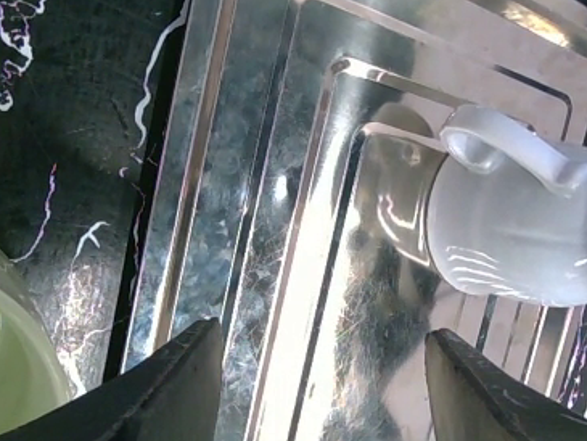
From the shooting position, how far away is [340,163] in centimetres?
27.2

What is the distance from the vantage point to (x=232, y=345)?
0.858 ft

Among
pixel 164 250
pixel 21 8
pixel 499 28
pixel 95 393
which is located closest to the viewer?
pixel 95 393

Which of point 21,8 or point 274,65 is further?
point 274,65

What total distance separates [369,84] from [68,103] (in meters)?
0.12

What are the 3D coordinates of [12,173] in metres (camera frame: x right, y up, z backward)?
(-0.093, 0.015, -0.215)

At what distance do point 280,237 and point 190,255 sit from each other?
1.54 inches

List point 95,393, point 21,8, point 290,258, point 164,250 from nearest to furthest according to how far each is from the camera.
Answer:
point 95,393
point 21,8
point 164,250
point 290,258

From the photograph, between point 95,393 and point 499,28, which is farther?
point 499,28

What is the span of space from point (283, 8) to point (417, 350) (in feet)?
0.57

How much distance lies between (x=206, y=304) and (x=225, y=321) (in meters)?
0.01

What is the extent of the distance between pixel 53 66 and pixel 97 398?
0.495ft

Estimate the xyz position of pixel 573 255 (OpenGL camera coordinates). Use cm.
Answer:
(11.1, -1.4, -24.1)

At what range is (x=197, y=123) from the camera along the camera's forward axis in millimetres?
229

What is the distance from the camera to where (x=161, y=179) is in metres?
0.23

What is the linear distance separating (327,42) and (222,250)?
0.309 ft

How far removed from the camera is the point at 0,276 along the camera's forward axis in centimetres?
16.1

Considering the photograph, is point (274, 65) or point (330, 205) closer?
point (274, 65)

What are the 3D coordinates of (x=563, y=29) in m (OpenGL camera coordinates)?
(0.137, 0.096, -0.313)

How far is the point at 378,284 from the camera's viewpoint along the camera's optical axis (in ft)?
0.96

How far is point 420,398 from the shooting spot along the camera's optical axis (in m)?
0.32

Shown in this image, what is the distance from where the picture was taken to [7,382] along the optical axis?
0.732ft

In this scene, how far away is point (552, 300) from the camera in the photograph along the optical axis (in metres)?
0.27
